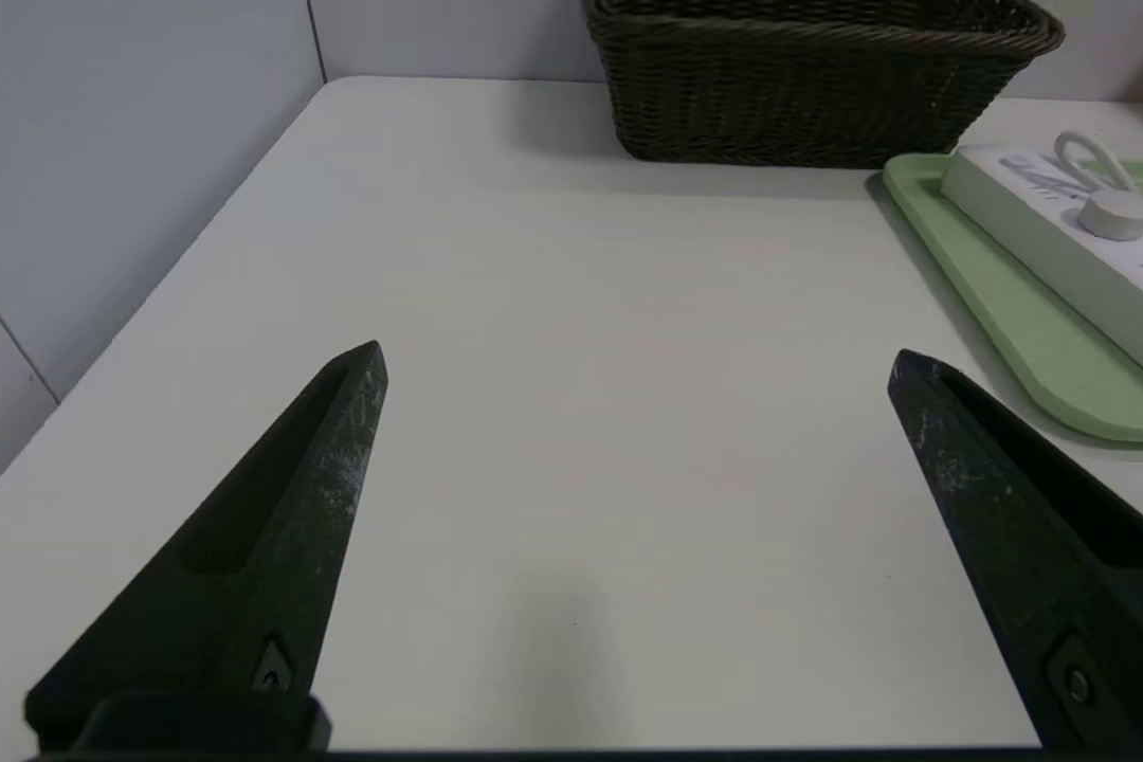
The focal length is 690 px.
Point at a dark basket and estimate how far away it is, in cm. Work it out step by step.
Position in the image: (800, 83)
Opposite edges: (609, 84), (1005, 84)
Size in pixels = 1005 - 609 = 396 px
True size ≈ 24.8 cm
Distance from the camera = focal length * true size / size in pixels = 690 * 24.8 / 396 = 43.2 cm
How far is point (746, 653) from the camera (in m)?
0.217
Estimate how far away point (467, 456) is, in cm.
27.6
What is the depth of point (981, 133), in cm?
54.7
